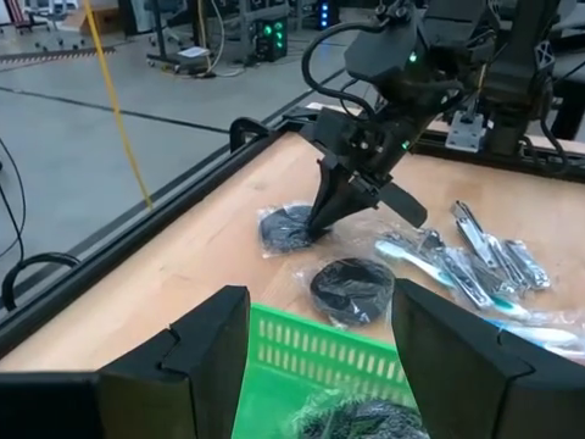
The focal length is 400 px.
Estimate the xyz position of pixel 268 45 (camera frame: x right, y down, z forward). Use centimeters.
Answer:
(-29.2, -209.7, 476.8)

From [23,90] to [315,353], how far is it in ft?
15.45

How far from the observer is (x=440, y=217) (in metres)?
0.51

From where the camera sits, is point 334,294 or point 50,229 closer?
point 334,294

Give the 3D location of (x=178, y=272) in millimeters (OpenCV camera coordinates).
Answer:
(-120, 56, 412)

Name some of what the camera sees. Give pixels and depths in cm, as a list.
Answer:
- green tray (316,348): 28.9 cm

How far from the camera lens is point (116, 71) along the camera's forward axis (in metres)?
4.43

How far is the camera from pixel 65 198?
2199 millimetres

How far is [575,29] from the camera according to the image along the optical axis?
104.4 centimetres

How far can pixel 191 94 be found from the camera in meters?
3.79

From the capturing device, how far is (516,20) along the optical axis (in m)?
0.52

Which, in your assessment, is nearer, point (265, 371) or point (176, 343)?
point (176, 343)

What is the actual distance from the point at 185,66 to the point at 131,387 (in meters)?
4.77

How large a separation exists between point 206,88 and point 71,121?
4.316 feet

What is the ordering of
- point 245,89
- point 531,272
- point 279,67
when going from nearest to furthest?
point 531,272 → point 245,89 → point 279,67

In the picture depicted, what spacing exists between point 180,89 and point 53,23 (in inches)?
119.85

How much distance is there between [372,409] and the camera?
0.764ft

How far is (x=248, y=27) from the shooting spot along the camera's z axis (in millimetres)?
4653
